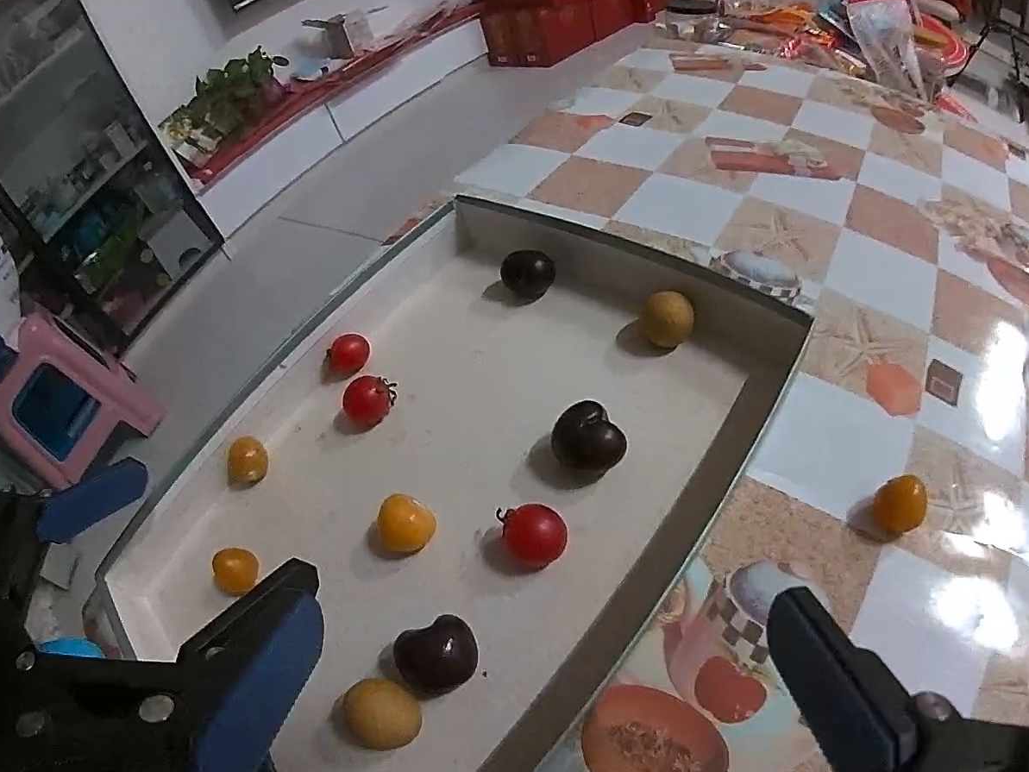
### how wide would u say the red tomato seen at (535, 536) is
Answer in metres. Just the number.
0.024

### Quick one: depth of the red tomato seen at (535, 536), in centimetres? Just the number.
18.1

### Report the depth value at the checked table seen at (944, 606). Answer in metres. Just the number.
0.156

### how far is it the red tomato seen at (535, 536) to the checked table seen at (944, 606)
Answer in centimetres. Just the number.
16.4

